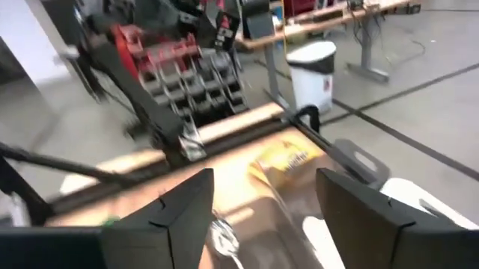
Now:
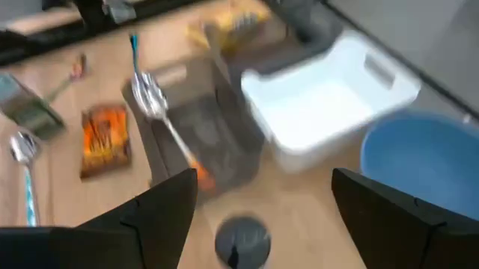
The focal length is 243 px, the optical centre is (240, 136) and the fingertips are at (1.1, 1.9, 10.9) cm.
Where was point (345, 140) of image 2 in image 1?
out of view
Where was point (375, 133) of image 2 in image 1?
out of view
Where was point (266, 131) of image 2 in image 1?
out of view
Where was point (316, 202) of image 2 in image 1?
out of view
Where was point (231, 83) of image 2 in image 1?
[292, 222]
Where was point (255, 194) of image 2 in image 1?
out of view
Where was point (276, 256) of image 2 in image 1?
out of view
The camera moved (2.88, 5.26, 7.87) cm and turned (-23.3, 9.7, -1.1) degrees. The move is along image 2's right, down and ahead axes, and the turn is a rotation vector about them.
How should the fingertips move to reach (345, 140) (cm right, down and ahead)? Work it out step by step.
In image 1: out of view, so can't triangulate
Depth by eye ≈ 30.0 cm
Right of the camera = (x - centre x) · depth / focal length = (345 - 240) · 30.0 / 243 = 13.0 cm
Down from the camera = (y - centre y) · depth / focal length = (140 - 136) · 30.0 / 243 = 0.5 cm
From the fingertips = (right, down, depth) - fingertips = (13.0, 0.5, 30.0) - (1.1, 1.9, 10.9) = (11.9, -1.4, 19.1) cm
Between the fingers? no
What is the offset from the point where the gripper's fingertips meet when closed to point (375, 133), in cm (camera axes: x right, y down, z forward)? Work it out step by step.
In image 1: out of view, so can't triangulate
Depth by eye ≈ 28.2 cm
Right of the camera = (x - centre x) · depth / focal length = (375 - 240) · 28.2 / 243 = 15.7 cm
Down from the camera = (y - centre y) · depth / focal length = (133 - 136) · 28.2 / 243 = -0.3 cm
From the fingertips = (right, down, depth) - fingertips = (15.7, -0.3, 28.2) - (1.1, 1.9, 10.9) = (14.6, -2.2, 17.3) cm
Between the fingers? no
